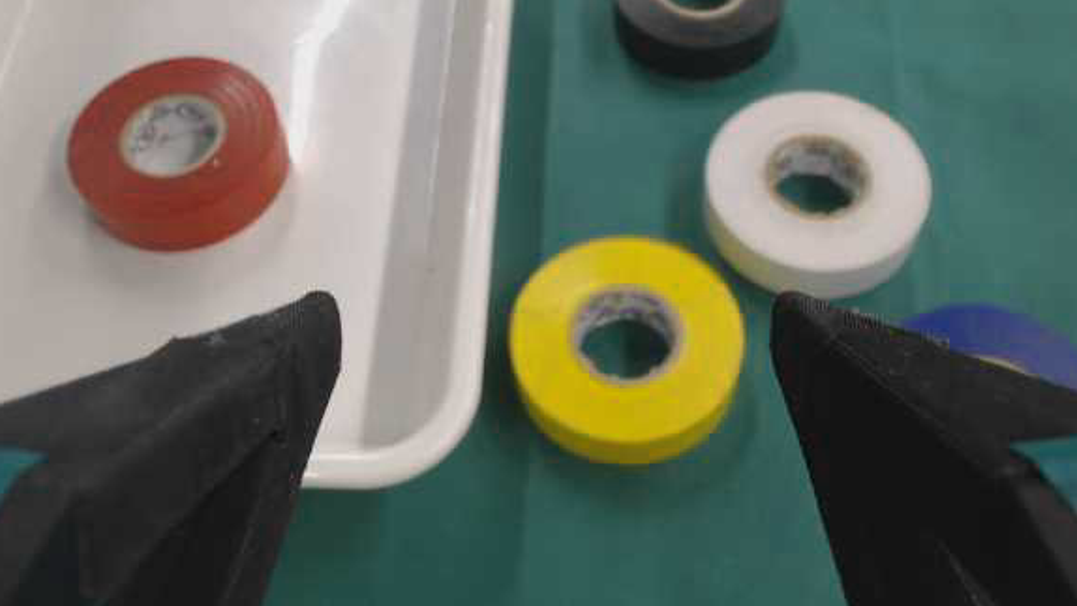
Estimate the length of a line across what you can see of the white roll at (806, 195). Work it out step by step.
Real size ≈ 7.6 cm
Edge pixels: (706, 195), (931, 195)
Apparent size = 931 - 706 = 225 px
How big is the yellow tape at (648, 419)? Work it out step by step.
Real size ≈ 7.3 cm
Edge pixels: (511, 351), (742, 351)
Apparent size = 742 - 511 = 231 px
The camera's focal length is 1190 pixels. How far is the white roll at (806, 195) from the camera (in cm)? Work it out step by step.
Distance = focal length * real size / apparent size = 1190 * 7.6 / 225 = 40.2 cm
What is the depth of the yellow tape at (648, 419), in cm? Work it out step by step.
Distance = focal length * real size / apparent size = 1190 * 7.3 / 231 = 37.6 cm
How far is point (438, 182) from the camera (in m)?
0.435
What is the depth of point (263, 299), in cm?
41.3
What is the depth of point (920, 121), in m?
0.447
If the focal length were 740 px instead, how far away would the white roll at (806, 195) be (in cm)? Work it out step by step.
Distance = focal length * real size / apparent size = 740 * 7.6 / 225 = 25.0 cm
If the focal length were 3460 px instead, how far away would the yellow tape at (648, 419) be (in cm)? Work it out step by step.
Distance = focal length * real size / apparent size = 3460 * 7.3 / 231 = 109.3 cm
